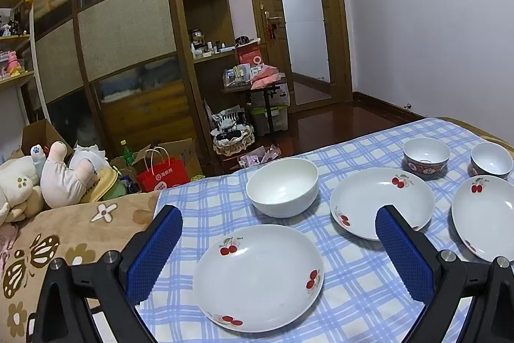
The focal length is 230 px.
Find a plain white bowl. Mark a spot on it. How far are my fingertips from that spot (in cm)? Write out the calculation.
Where the fingertips would meet: pixel (279, 200), depth ≈ 13.1 cm
Plain white bowl: pixel (283, 186), depth ≈ 46.3 cm
Ahead = object depth − fingertip depth = 46.3 − 13.1 = 33.2 cm
Right of the fingertips ≈ 0.7 cm
Down from the fingertips ≈ 5.8 cm
Distance = √(ahead² + right² + down²) = √(33.2² + 0.7² + 5.8²) = 33.7 cm
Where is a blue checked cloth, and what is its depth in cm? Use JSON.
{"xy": [357, 308], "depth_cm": 22.1}
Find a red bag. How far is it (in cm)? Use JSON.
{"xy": [163, 176], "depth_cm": 95.6}
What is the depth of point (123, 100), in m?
1.243
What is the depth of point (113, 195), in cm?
68.6
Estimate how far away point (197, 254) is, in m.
0.336
